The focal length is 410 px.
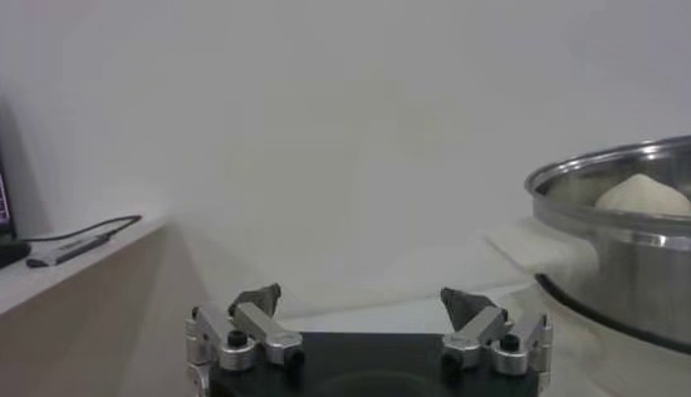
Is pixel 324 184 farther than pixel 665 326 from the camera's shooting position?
Yes

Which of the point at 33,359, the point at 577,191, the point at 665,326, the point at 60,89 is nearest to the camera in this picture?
the point at 665,326

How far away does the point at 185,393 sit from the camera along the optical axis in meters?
0.727

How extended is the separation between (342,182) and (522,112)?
286 mm

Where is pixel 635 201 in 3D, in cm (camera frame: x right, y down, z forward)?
(25.6, 0.3, 36.1)

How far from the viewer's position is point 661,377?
0.229m

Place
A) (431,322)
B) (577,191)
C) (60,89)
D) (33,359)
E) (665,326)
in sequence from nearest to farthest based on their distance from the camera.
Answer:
(665,326) < (577,191) < (431,322) < (60,89) < (33,359)

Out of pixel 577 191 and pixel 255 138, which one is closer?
pixel 577 191

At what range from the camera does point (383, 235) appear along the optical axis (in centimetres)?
64.9

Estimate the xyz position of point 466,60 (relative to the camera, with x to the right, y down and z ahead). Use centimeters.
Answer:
(17.7, -20.1, 60.0)

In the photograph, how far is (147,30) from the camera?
62.7 cm

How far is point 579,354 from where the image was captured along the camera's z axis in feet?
0.867

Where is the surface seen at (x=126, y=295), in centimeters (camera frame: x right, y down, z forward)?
(-37.1, 16.4, 69.8)

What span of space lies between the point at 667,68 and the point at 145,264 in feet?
2.790

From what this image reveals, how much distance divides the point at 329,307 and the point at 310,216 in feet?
0.500

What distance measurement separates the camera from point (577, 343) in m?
0.264

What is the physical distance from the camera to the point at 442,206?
0.635 m

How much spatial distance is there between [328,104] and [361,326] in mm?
333

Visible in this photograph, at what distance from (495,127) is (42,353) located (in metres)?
0.860

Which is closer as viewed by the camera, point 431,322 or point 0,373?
point 431,322

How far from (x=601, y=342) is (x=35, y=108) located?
0.808 m

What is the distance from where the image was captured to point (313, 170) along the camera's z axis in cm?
64.0

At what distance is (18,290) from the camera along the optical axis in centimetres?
38.3
